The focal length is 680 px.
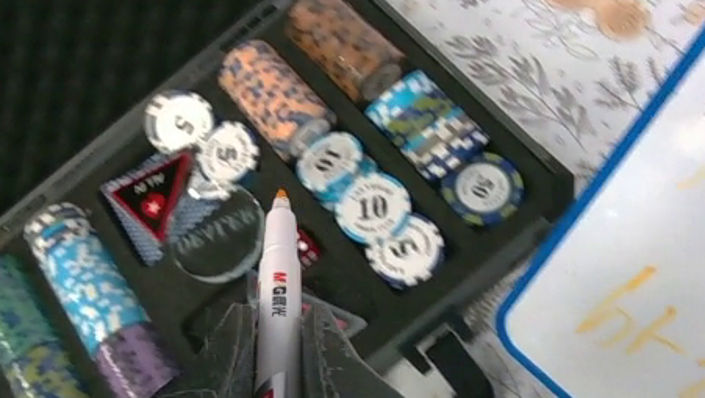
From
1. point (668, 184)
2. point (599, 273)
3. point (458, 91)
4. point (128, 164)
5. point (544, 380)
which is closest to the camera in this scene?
point (668, 184)

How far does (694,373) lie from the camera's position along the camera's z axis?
29.7 cm

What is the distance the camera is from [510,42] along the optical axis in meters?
0.448

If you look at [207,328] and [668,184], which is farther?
[207,328]

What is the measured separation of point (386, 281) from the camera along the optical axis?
360 millimetres

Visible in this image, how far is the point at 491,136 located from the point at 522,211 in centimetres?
4.5

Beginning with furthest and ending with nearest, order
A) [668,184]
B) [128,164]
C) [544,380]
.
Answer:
[128,164] > [544,380] > [668,184]

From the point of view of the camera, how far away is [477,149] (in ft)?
1.210

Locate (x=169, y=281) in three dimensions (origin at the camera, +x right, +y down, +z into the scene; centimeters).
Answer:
(-10.5, 4.8, 37.7)

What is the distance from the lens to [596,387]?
332mm

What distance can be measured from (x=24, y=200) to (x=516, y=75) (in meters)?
0.320

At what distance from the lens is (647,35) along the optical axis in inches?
17.03

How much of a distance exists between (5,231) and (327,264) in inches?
8.32

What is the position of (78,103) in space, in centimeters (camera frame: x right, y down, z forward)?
(-17.7, -6.2, 42.5)

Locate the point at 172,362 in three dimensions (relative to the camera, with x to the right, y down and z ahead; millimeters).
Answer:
(-98, 90, 357)

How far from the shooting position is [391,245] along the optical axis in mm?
363

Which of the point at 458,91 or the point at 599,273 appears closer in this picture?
the point at 599,273

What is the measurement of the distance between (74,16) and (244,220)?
17.8cm

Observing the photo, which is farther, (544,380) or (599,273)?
(544,380)

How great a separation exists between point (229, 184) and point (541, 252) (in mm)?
173

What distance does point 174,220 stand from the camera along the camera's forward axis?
1.256 ft

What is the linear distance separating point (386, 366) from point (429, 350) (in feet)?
0.076

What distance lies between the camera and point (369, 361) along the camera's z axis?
344mm
